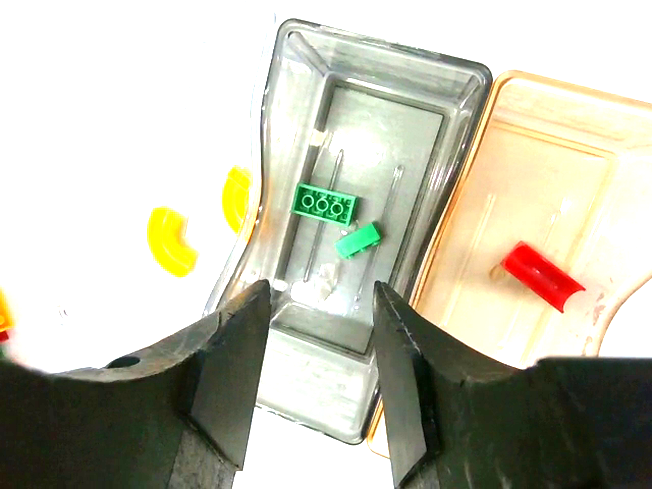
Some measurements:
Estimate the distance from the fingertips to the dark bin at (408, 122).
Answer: The straight-line distance between the gripper tips and the dark bin at (408, 122) is 10.6 centimeters.
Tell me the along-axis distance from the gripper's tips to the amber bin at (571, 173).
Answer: The amber bin at (571, 173) lies ahead of the gripper tips, along the gripper axis, by 6.9 centimeters.
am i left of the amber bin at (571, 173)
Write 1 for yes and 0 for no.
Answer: 1
